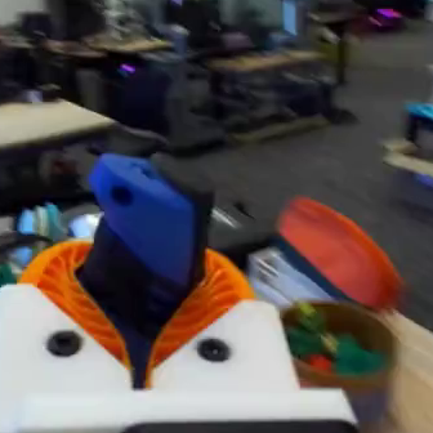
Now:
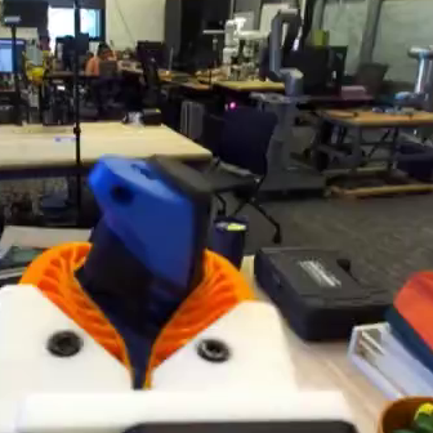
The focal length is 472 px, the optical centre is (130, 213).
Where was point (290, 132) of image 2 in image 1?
[185, 87]
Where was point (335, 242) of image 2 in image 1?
[242, 185]
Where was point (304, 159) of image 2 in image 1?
[203, 112]
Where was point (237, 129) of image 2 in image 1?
[135, 93]
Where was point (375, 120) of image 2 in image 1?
[261, 65]
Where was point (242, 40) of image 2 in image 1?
[125, 2]
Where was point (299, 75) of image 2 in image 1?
[184, 30]
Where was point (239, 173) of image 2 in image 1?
[144, 135]
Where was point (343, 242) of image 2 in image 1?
[248, 184]
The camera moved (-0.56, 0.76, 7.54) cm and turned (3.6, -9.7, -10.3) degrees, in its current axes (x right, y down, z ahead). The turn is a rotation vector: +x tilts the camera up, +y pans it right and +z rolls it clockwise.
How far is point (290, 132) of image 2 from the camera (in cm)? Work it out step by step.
Same point in image 1: (185, 87)
Lens distortion: small
With the camera's turn undone = (185, 87) rotated by (-3.6, 9.7, 10.3) degrees = (287, 133)
Disparity in x = 287 - 290 = -3 px, too small to triangulate
Estimated depth ≈ 440.8 cm
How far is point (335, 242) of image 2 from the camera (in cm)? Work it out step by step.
Same point in image 1: (242, 185)
Lens distortion: small
With the camera's turn undone = (242, 185) rotated by (-3.6, 9.7, 10.3) degrees = (331, 243)
Disparity in x = 331 - 335 = -4 px, too small to triangulate
Estimated depth ≈ 356.3 cm
